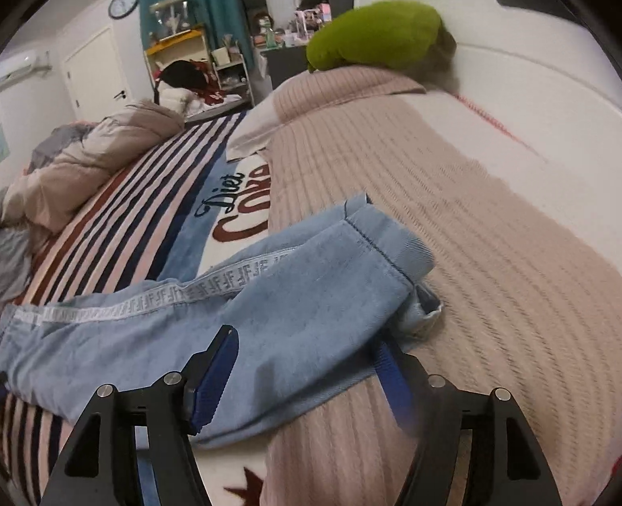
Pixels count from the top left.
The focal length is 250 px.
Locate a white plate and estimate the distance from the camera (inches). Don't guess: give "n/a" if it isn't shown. n/a
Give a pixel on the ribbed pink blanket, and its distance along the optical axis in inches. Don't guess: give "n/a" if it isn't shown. (489, 255), 6in
